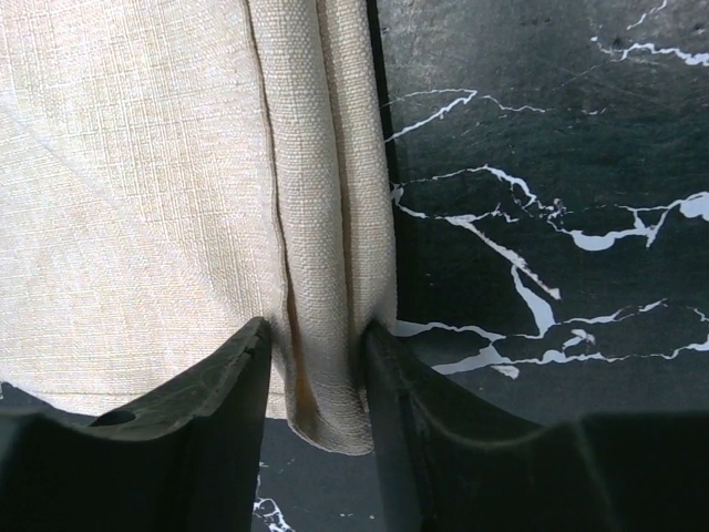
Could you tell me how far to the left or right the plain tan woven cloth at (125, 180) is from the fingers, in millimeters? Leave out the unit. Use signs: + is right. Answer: -60
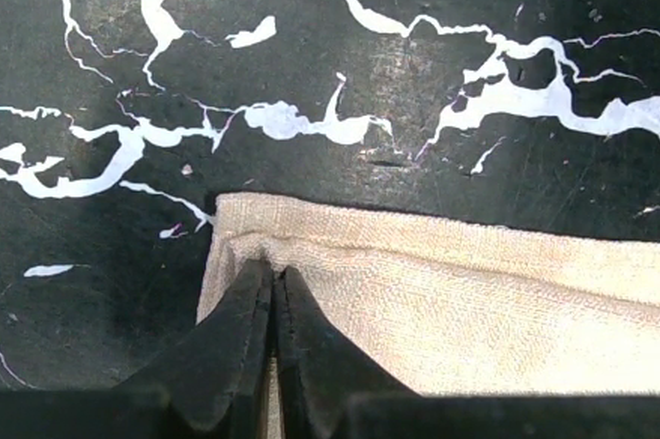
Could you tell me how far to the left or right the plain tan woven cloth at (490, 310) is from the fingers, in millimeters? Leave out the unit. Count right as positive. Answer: 54
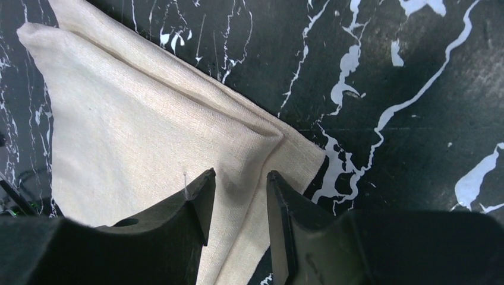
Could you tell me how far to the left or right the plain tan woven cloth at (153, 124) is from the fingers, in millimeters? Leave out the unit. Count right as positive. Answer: -65
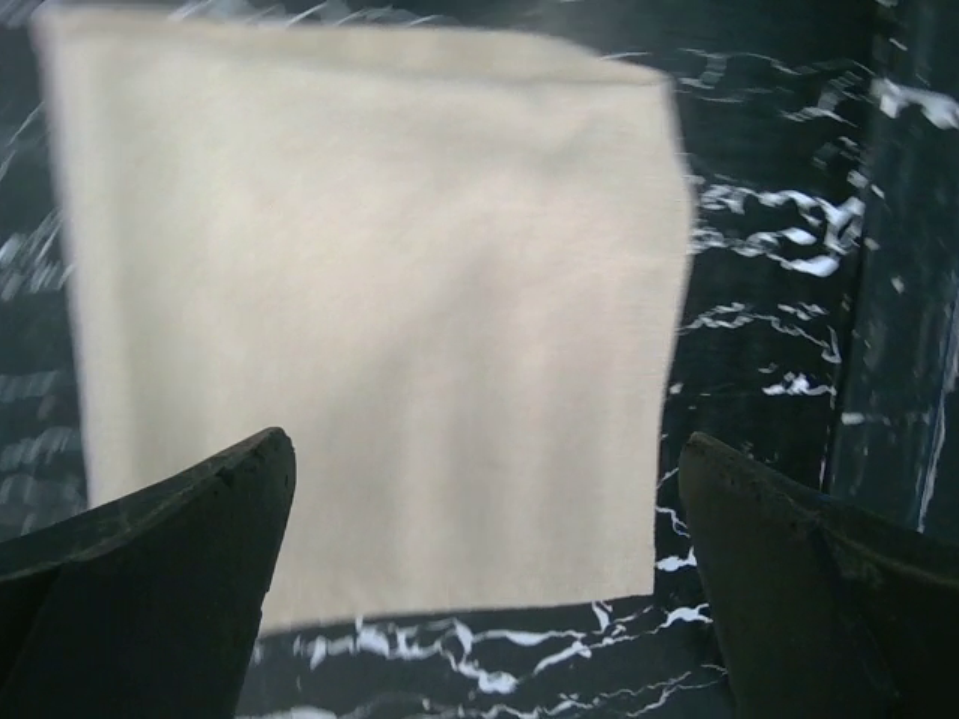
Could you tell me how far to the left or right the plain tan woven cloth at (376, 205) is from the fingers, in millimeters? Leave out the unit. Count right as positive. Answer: -47
